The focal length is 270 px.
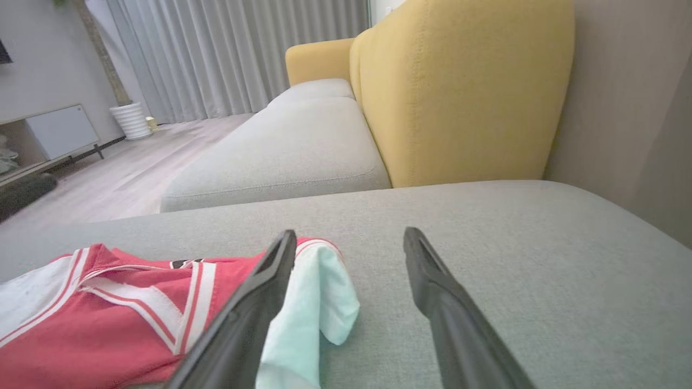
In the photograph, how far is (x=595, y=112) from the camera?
43.4 cm

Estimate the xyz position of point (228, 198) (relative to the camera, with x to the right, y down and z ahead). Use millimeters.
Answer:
(-267, -40, 605)

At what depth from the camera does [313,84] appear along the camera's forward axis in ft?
7.510

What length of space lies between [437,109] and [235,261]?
424mm

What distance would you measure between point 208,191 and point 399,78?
48.0 centimetres

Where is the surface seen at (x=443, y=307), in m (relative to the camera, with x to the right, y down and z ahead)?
(0.027, 0.026, 0.075)

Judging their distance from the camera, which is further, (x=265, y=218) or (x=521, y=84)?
(x=521, y=84)

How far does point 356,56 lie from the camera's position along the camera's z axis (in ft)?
5.338

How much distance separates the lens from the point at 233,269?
21.9cm

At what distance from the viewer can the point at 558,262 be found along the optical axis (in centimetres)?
25.8

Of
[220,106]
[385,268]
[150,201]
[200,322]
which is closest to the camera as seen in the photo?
[200,322]

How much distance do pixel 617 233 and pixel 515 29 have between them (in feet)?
1.131

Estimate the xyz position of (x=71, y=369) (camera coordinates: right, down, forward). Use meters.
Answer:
(-0.197, 0.110, 0.179)

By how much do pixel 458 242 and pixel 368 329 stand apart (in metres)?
0.147

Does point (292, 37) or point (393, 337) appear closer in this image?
point (393, 337)

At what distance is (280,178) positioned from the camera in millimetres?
611

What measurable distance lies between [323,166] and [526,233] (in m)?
0.440

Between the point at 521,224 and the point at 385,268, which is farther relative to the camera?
the point at 521,224

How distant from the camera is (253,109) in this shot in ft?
11.993

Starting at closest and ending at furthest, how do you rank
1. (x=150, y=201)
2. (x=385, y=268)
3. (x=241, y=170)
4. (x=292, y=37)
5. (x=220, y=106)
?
1. (x=385, y=268)
2. (x=241, y=170)
3. (x=150, y=201)
4. (x=292, y=37)
5. (x=220, y=106)

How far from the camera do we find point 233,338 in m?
0.064

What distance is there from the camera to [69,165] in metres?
2.397

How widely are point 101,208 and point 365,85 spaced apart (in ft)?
5.140
